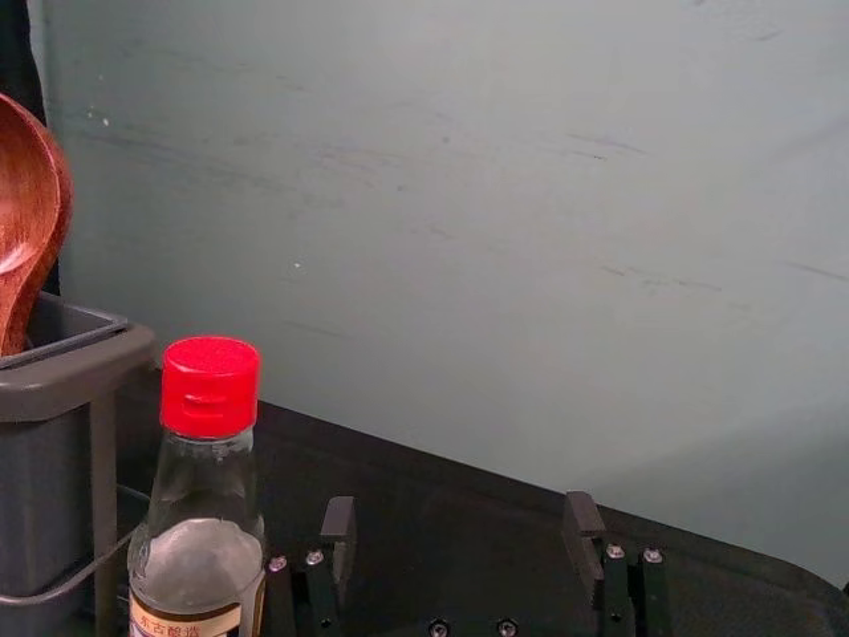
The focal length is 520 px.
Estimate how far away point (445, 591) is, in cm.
31.2
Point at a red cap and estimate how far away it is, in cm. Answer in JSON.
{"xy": [210, 372], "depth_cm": 15.4}
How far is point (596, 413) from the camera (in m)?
0.71
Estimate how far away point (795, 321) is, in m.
0.62
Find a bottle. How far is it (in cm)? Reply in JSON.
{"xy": [195, 558], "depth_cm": 17.5}
